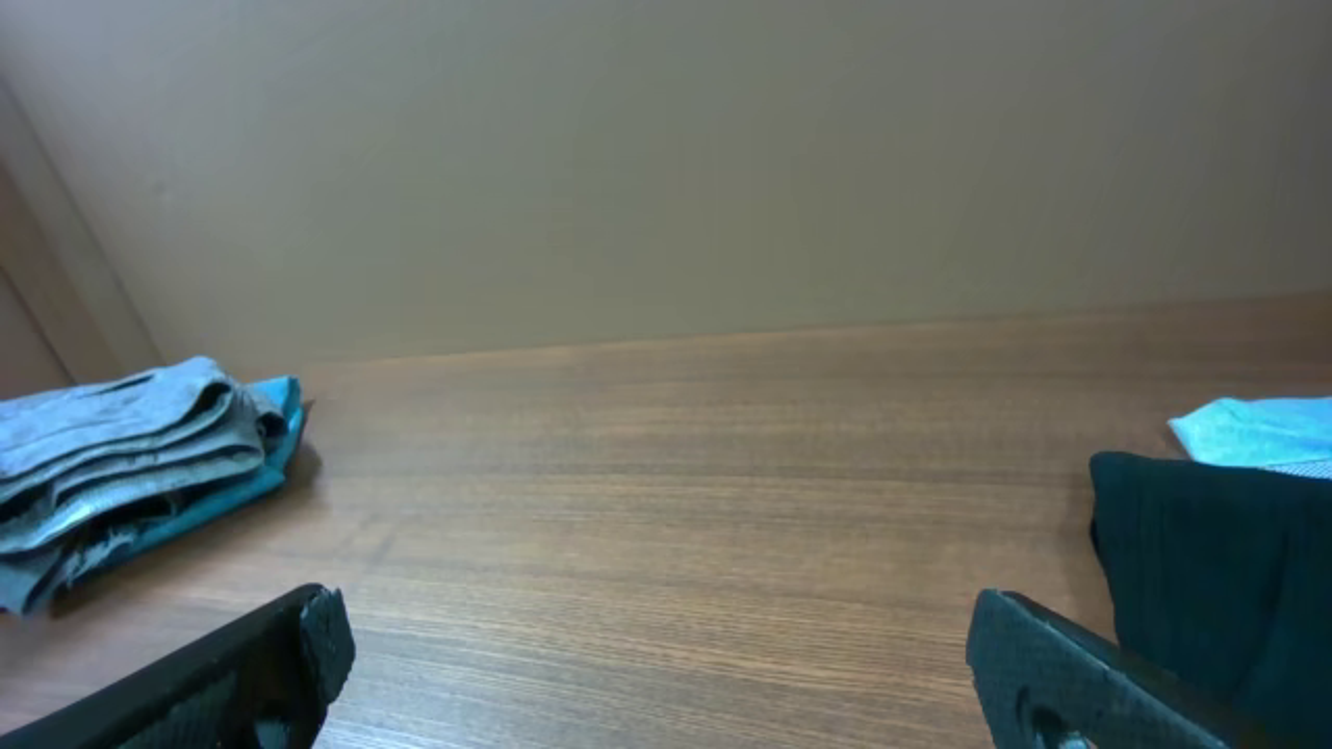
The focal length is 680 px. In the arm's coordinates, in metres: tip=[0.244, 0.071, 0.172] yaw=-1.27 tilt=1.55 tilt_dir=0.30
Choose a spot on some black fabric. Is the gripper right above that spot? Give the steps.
Black fabric: at (1210, 533)
Where the gripper would land: below the picture
Gap right in the picture ≈ 0.209 m
Gap up in the picture ≈ 0.162 m
Picture right, in the arm's axes = (cos(yaw), sin(yaw)) = (cos(-1.27), sin(-1.27)) = (0.296, -0.955)
Picture up, in the arm's axes = (-sin(yaw), cos(yaw)) = (0.955, 0.296)
Move = gap right * picture right + gap up * picture up = 0.209 * (0.296, -0.955) + 0.162 * (0.955, 0.296) = (0.217, -0.152) m
New position = tip + move = (0.244, 0.071) + (0.217, -0.152) = (0.461, -0.081) m
Length of the move = sqrt(0.217^2 + (-0.152)^2) = 0.265 m
Lined up (within 0.02 m)? 0.265 >= 0.02, so no
